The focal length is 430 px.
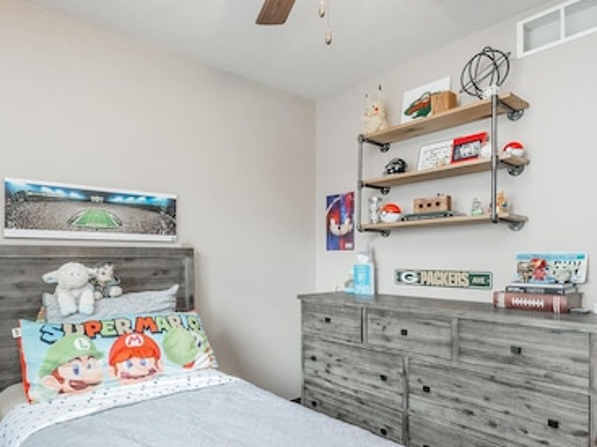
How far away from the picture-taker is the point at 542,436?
1900mm

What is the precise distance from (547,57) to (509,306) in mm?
1348

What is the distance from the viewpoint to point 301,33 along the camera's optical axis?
2679 millimetres

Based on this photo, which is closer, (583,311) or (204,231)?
(583,311)

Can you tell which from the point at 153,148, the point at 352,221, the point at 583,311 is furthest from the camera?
the point at 352,221

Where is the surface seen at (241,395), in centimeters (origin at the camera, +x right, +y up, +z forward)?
(-26, -76, 180)

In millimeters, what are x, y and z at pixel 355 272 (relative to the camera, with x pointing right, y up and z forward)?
(395, -367, 3155)

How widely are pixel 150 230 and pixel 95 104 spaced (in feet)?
2.59

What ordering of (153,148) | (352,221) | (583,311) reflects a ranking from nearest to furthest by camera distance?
(583,311) < (153,148) < (352,221)

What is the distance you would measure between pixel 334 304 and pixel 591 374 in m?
1.33

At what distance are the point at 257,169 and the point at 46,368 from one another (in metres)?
2.04

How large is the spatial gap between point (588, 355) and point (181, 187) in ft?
7.58

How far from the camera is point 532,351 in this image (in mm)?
1965

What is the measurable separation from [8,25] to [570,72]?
9.60 feet

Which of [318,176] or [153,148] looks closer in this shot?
[153,148]

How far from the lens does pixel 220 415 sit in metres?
1.59

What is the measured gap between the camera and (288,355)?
3.36 metres

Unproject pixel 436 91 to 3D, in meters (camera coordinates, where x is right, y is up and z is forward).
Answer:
(0.85, 0.82, 2.93)

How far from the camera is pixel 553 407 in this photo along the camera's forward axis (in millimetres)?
1884

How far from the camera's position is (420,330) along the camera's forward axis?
2329 mm

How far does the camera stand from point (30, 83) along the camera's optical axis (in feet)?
7.35

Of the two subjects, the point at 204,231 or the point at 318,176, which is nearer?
the point at 204,231

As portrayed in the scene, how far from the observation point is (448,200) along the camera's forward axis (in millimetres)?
2749
